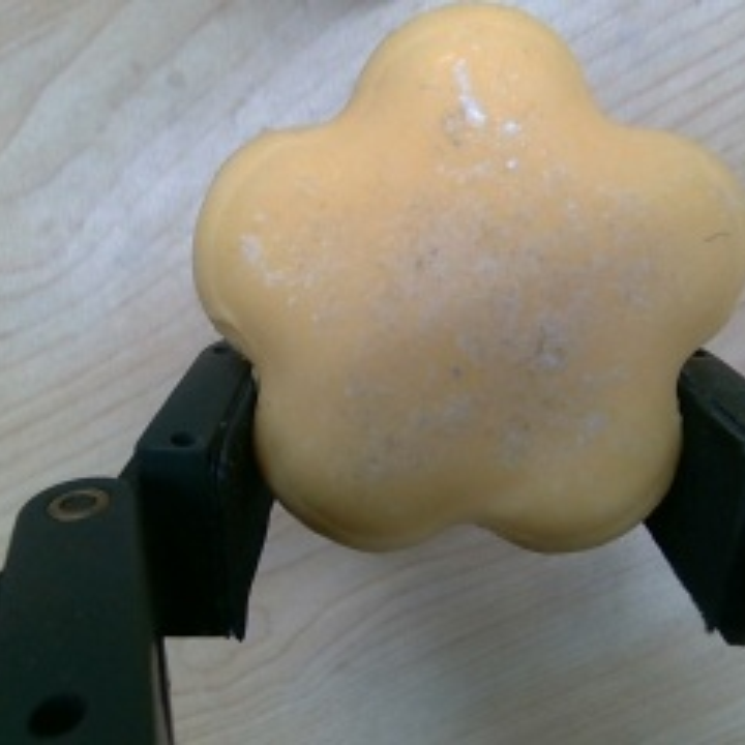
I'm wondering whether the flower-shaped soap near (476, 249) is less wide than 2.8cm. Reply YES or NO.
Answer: NO
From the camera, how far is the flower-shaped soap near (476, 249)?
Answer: 7.3cm
